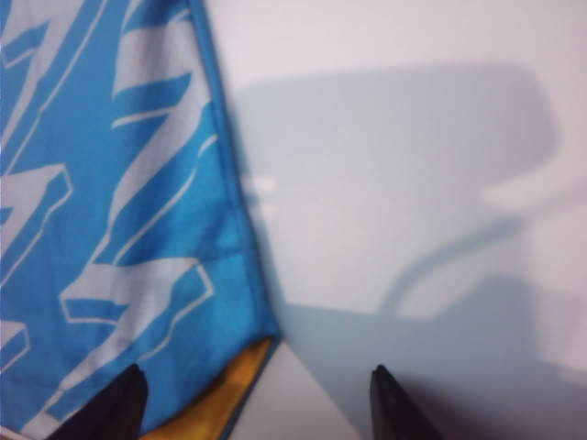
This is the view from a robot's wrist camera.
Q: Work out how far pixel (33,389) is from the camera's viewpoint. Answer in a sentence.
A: From where the picture was taken, pixel (33,389) is about 7.4 inches away.
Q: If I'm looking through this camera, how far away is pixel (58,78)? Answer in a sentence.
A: In this image, the depth of pixel (58,78) is roughly 6.1 inches.
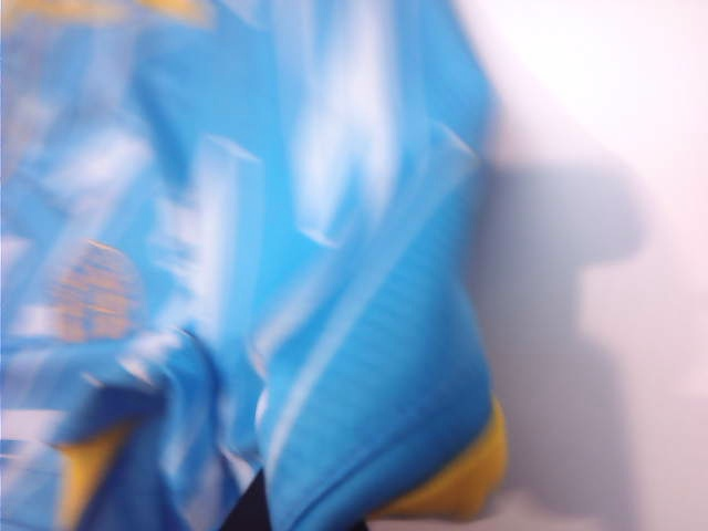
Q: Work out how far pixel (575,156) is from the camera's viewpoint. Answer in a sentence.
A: From where the picture was taken, pixel (575,156) is about 5.5 inches away.
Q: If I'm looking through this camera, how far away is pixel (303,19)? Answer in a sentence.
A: In this image, the depth of pixel (303,19) is roughly 7.0 inches.
